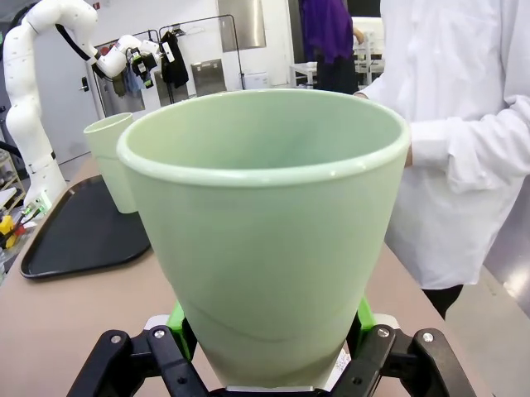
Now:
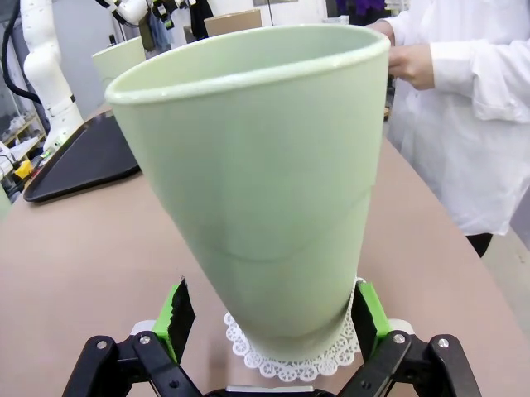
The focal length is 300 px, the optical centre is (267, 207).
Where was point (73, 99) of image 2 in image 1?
[53, 156]
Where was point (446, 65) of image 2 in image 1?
[424, 146]
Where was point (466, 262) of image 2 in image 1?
hidden
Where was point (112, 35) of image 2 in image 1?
[84, 79]
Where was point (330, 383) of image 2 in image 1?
out of view
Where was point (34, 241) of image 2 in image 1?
[43, 325]
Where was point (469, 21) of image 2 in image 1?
[445, 96]
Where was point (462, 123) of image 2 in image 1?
[436, 193]
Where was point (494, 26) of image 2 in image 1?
[469, 101]
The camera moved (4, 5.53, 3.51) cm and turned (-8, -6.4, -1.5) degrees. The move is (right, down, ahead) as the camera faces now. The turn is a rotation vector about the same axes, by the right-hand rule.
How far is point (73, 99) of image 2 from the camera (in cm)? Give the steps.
In image 1: (53, 156)
Lens distortion: too large to triangulate
Depth by eye ≈ 78.2 cm
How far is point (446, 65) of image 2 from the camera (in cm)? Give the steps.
In image 1: (424, 146)
Lens distortion: too large to triangulate
Depth by eye ≈ 33.4 cm
